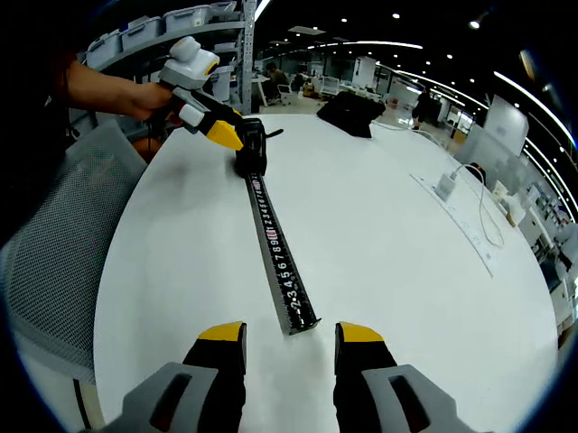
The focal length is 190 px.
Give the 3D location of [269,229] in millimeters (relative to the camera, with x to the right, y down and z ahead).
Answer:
(-24, -1, 208)

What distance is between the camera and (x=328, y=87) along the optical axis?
12.225 feet

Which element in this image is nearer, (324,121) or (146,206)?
(146,206)

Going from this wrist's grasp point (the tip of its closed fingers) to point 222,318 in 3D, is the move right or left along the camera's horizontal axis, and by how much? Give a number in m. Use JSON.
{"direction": "left", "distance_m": 0.064}

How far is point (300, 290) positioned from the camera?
0.521ft

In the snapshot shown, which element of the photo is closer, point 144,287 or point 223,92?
point 144,287

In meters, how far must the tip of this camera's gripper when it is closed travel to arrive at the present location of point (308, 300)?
0.029

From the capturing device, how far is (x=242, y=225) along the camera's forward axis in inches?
8.74

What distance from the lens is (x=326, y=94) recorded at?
150.95 inches

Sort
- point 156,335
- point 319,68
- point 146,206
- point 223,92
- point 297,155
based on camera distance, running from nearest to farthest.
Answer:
point 156,335 → point 146,206 → point 297,155 → point 223,92 → point 319,68

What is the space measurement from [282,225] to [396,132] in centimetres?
76.0

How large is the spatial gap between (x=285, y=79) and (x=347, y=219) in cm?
463.9

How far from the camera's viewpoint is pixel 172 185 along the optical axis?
269 mm

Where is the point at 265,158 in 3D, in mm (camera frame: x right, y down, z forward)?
(-39, -112, 280)

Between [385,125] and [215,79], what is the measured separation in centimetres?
99.1

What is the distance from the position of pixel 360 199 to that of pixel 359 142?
0.282 metres

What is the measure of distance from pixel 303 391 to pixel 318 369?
0.074ft

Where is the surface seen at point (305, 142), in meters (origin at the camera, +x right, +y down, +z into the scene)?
(0.033, -0.203, 0.409)

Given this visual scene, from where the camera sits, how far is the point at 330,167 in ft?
1.101

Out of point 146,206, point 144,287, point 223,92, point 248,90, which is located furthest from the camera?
point 223,92

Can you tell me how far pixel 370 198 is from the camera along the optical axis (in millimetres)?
282

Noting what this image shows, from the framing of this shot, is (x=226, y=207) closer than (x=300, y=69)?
Yes

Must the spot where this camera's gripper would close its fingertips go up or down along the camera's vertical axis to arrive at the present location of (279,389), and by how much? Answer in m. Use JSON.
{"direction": "down", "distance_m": 0.063}

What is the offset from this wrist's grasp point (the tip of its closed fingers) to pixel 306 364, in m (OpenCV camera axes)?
(0.008, 0.048, 0.002)

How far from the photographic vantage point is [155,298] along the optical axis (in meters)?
0.147

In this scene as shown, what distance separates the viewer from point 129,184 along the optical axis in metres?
0.284

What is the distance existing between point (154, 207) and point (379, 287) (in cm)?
31.7
